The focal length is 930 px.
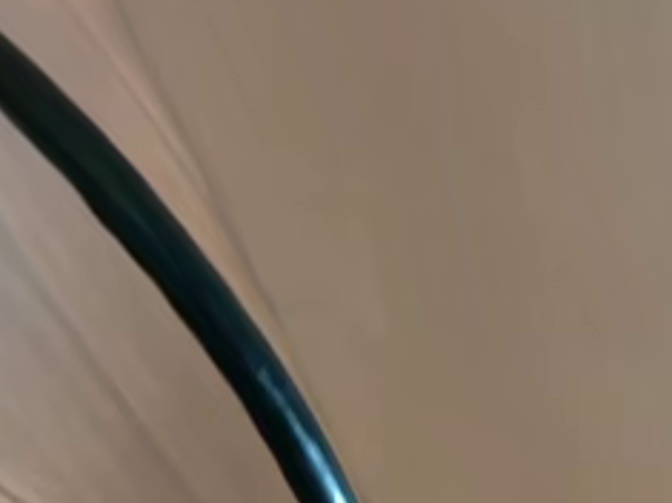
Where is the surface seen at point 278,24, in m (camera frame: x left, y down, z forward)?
(0.035, -0.143, 0.597)

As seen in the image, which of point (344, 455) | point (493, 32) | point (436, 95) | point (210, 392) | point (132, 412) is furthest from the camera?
point (344, 455)

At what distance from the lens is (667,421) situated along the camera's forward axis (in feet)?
2.184

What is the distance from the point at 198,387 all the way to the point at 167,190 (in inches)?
6.28

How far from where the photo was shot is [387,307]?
73.6cm

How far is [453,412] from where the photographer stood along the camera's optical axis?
0.787m

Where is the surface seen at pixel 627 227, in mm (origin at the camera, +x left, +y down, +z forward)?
(-181, -15, 569)

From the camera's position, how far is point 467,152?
0.591 meters

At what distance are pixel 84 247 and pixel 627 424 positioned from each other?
16.39 inches

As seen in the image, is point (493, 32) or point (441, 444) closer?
point (493, 32)

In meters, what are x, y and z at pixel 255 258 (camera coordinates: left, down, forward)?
(0.065, 0.007, 0.775)

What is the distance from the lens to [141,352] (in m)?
0.689

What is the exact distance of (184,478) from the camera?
0.735 m

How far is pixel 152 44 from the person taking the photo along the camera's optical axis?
2.175 ft

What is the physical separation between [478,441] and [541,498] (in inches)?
3.21

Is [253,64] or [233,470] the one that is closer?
[253,64]

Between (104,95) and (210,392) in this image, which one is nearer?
(104,95)

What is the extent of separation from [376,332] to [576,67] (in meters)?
0.320

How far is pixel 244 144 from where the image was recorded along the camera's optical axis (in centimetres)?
68.8

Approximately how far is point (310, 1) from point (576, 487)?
463 millimetres

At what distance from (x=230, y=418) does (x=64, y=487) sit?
17.5 centimetres

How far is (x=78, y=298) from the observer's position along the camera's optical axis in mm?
638

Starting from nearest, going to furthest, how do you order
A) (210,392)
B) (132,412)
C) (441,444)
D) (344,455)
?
(132,412) → (210,392) → (441,444) → (344,455)
